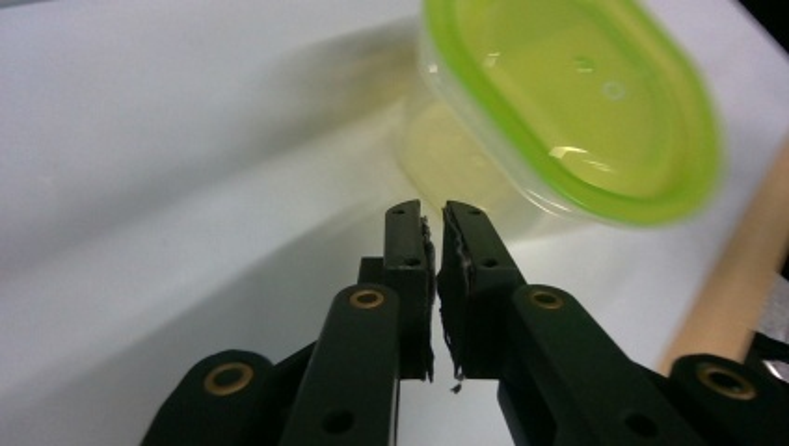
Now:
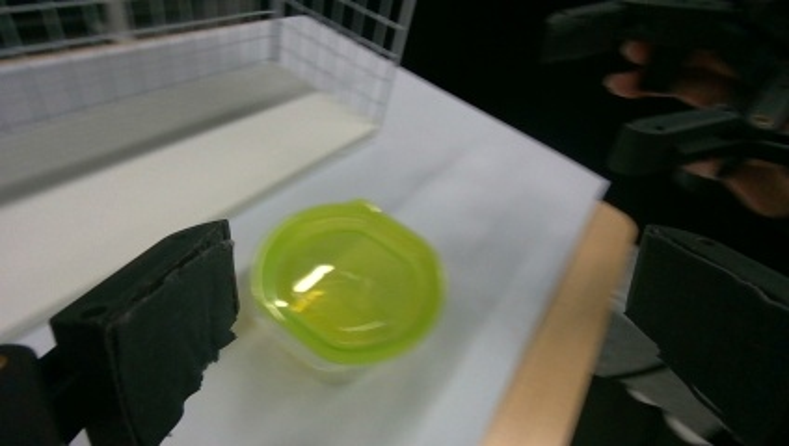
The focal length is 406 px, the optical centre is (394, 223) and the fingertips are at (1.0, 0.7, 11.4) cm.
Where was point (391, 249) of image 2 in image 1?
[634, 45]
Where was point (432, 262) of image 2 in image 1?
[694, 94]
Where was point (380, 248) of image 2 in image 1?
[613, 44]
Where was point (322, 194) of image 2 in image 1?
out of view
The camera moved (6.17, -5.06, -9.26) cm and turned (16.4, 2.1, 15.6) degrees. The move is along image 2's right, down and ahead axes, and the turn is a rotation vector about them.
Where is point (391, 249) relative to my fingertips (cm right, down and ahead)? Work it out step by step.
In image 1: (634, 45)
Lens distortion: small
With the camera's turn undone = (634, 45) rotated by (-16.4, -2.1, -15.6) degrees = (558, 124)
Disparity in x = 558 − 391 = 167 px
Pixels from centre = 558 − 394 = 164 px
Depth = (focal length × move right − pixels from centre × move ahead) / disparity = (406 × 6.17 − 164 × (-9.26)) / 167 = (2505.02 − (-1518.64)) / 167 = 4023.66 / 167 = 24.1 cm
Right of the camera = (x − centre x) × depth / focal length = (391 − 394) × 24.1 / 406 = -0.2 cm
Down from the camera = (y − centre y) × depth / focal length = (249 − 223) × 24.1 / 406 = 1.5 cm
From the fingertips = (right, down, depth) − fingertips = (-0.2, 1.5, 24.1) − (1.0, 0.7, 11.4) = (-1.2, 0.8, 12.7) cm
Between the fingers? no
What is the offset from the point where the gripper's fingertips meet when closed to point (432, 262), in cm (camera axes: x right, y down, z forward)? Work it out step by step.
In image 1: (694, 94)
Lens distortion: small
With the camera's turn undone = (694, 94) rotated by (-16.4, -2.1, -15.6) degrees = (626, 149)
Disparity in x = 626 − 432 = 194 px
Pixels from centre = 626 − 394 = 232 px
Depth = (focal length × move right − pixels from centre × move ahead) / disparity = (406 × 6.17 − 232 × (-9.26)) / 194 = (2505.02 − (-2148.32)) / 194 = 4653.34 / 194 = 24.0 cm
Right of the camera = (x − centre x) × depth / focal length = (432 − 394) × 24.0 / 406 = 2.2 cm
Down from the camera = (y − centre y) × depth / focal length = (262 − 223) × 24.0 / 406 = 2.3 cm
From the fingertips = (right, down, depth) − fingertips = (2.2, 2.3, 24.0) − (1.0, 0.7, 11.4) = (1.2, 1.6, 12.6) cm
Between the fingers? no
